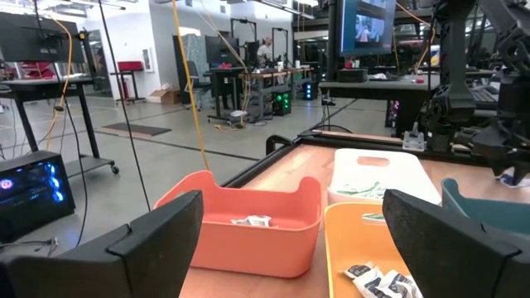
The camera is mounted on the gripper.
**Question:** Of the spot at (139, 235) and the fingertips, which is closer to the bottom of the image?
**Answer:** The spot at (139, 235) is nearer the bottom of the image than the fingertips.

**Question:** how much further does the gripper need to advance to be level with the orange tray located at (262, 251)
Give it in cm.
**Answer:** 14.5cm in the pointing direction.

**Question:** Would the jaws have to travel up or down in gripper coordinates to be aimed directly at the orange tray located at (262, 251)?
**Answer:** Move down.

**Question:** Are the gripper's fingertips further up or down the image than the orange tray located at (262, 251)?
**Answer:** In the image, the gripper's fingertips appear further up.

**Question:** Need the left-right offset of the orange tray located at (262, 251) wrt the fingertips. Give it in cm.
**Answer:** For the orange tray located at (262, 251): 1.6cm left.

